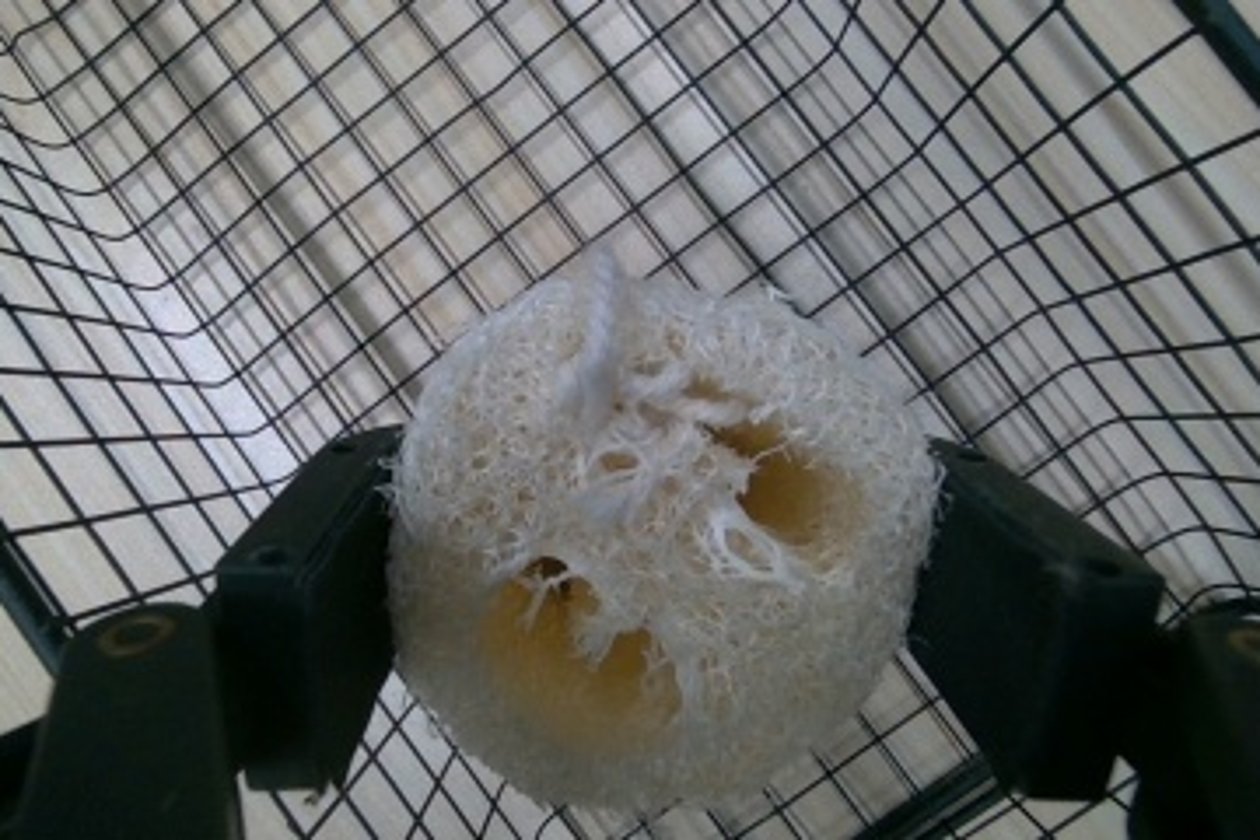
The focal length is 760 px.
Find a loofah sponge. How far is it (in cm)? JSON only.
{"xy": [666, 488], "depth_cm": 6.8}
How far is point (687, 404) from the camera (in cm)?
6.7
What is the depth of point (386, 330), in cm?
16.6
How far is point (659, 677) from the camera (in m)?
0.073
